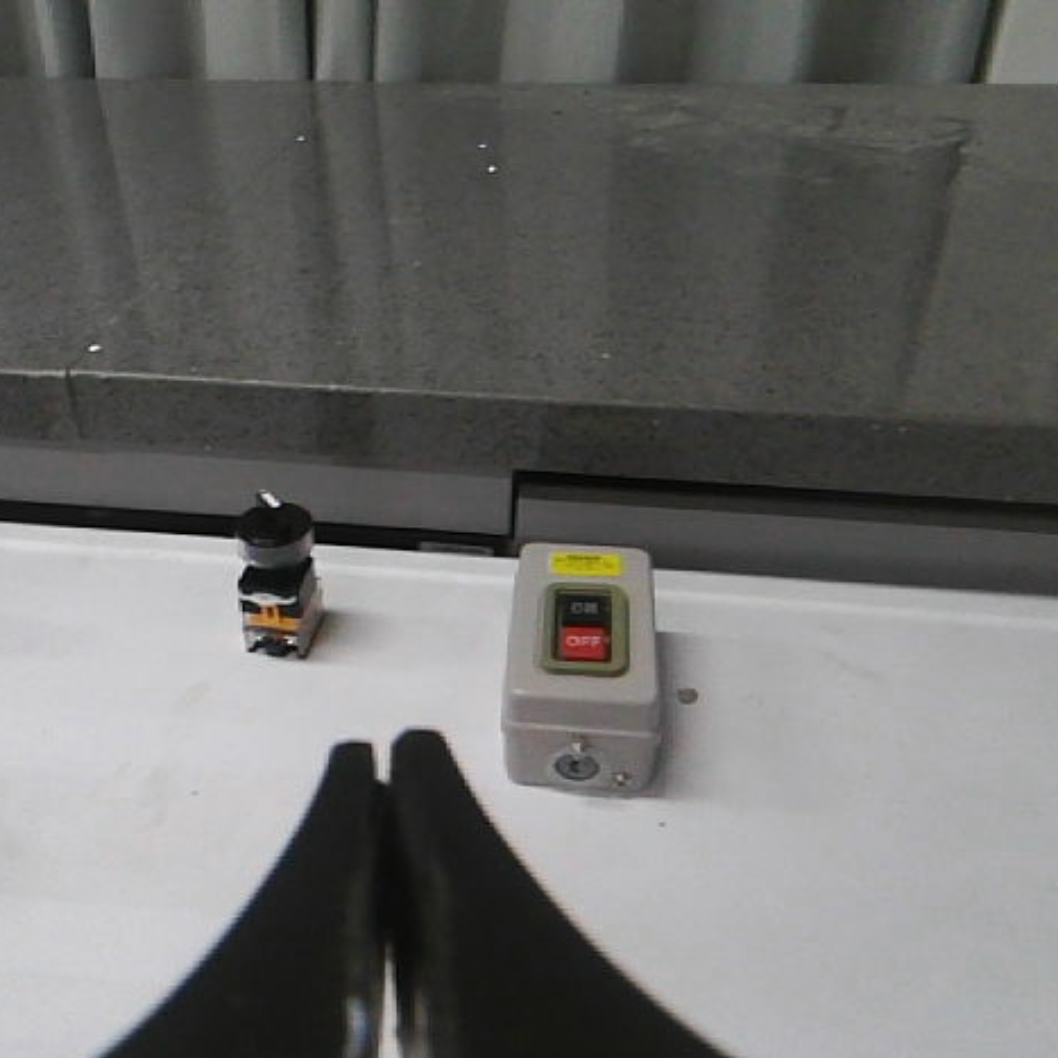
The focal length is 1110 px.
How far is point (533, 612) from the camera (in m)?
0.454
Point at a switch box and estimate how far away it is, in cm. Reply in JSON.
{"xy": [583, 689], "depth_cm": 41.5}
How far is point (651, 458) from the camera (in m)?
0.516
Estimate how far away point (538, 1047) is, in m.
0.063
